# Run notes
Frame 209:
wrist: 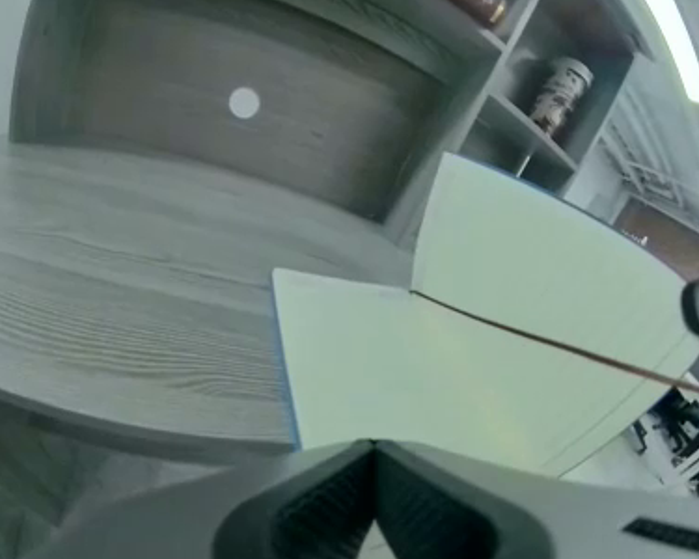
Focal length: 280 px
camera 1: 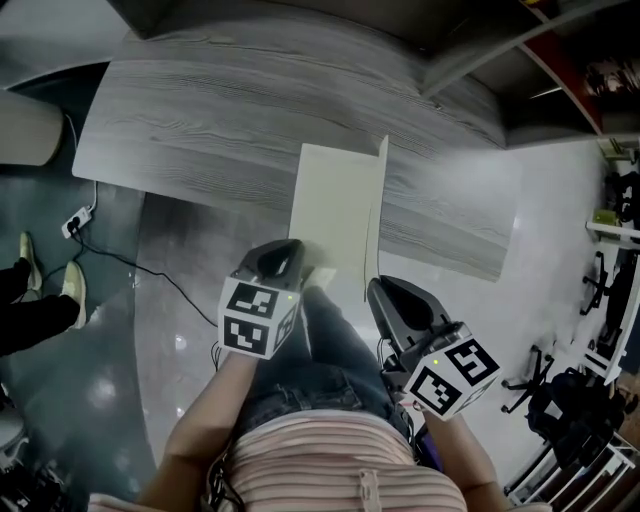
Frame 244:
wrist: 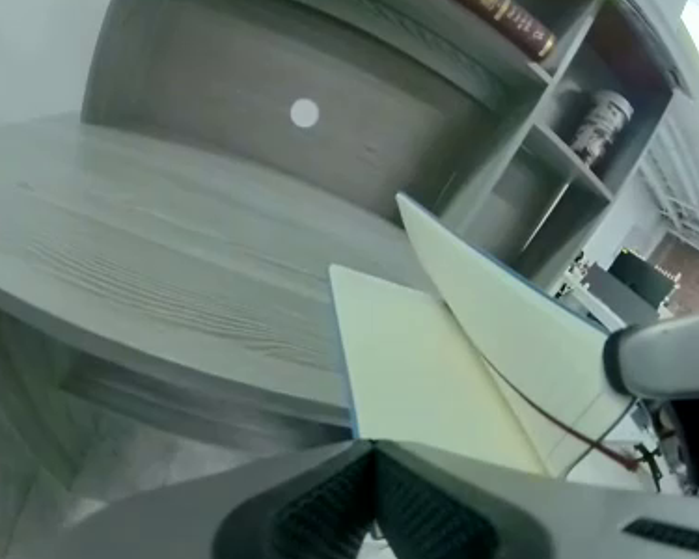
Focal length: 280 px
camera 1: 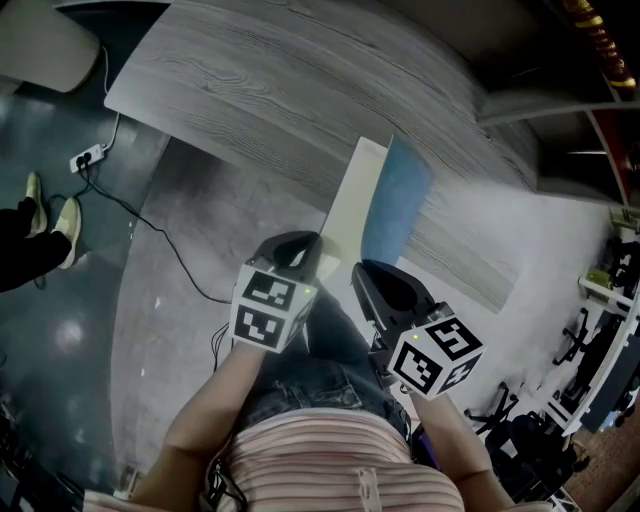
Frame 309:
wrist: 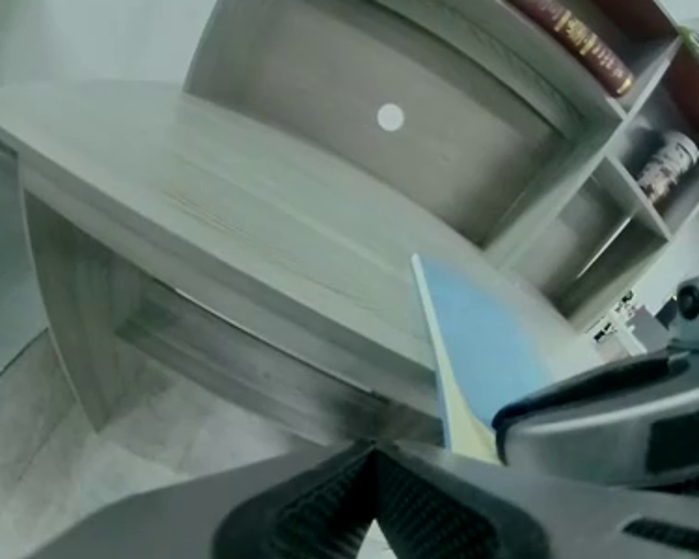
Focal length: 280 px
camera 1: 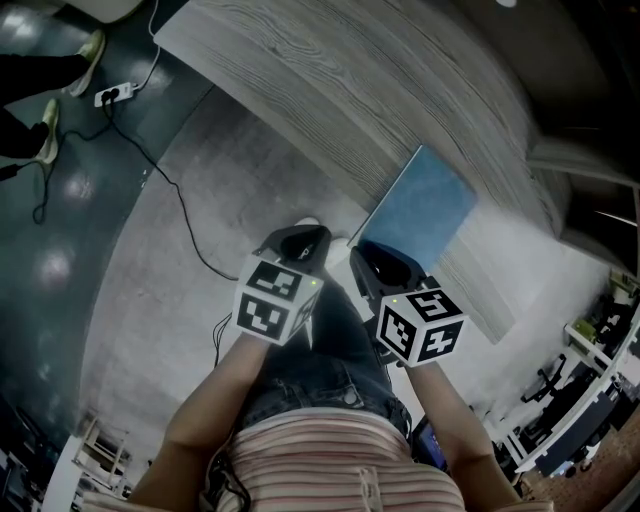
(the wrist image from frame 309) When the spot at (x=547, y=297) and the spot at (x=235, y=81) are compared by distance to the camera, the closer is the spot at (x=235, y=81).
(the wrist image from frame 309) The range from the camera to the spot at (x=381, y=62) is 17.2 inches.
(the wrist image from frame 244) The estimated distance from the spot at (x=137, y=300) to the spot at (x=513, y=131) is 19.2 inches.
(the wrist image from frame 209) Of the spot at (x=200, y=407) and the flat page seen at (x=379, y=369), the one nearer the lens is the spot at (x=200, y=407).
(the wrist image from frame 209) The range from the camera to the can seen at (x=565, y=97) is 15.2 inches.
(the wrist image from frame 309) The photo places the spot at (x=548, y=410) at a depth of 3.2 inches.
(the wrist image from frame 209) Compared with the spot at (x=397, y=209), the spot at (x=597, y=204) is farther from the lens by 123.0 inches.
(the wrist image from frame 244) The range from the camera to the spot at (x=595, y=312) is 74.4 inches.
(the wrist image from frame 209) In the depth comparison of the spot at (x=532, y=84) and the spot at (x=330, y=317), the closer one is the spot at (x=330, y=317).
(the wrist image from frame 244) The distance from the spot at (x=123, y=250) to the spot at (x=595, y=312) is 112.1 inches.
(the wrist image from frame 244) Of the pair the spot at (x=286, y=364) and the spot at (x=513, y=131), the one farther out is the spot at (x=513, y=131).
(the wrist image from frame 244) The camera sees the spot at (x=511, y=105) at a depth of 15.4 inches.
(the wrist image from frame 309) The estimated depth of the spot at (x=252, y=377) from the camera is 21.7 inches.
